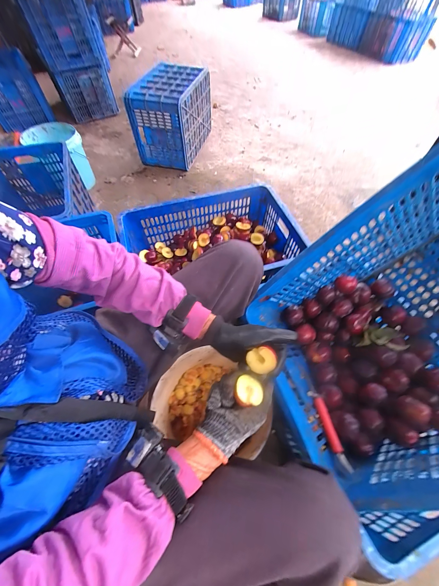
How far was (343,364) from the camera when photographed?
0.529m

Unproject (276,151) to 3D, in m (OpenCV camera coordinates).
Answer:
(0.394, -0.972, 1.548)

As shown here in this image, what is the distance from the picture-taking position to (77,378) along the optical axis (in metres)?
0.301

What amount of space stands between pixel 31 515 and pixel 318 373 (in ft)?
1.686

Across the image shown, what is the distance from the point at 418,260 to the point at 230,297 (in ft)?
1.578

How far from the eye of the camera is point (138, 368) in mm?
392

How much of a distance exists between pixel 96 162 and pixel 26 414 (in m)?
1.618

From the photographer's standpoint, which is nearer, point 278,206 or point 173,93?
point 278,206

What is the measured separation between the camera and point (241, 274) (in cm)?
41.3

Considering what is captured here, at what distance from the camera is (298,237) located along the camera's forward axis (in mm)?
711

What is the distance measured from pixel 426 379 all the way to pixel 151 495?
1.675ft

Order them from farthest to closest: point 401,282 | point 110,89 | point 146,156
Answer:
point 110,89
point 146,156
point 401,282

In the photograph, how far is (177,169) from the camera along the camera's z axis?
1384mm

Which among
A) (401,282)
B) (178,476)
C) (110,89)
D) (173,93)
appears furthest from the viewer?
(110,89)

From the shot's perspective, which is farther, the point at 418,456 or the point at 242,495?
the point at 418,456

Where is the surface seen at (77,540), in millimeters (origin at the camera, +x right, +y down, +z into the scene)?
(-140, 243, 221)

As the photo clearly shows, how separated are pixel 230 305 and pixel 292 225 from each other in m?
0.431

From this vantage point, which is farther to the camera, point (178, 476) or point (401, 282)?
point (401, 282)

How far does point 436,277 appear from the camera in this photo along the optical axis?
0.515m

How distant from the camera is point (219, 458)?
298 mm

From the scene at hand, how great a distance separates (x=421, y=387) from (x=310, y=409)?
0.215m

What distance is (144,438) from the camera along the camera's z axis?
0.316 metres

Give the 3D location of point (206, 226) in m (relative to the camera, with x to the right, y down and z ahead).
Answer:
(-0.051, -0.261, 0.881)
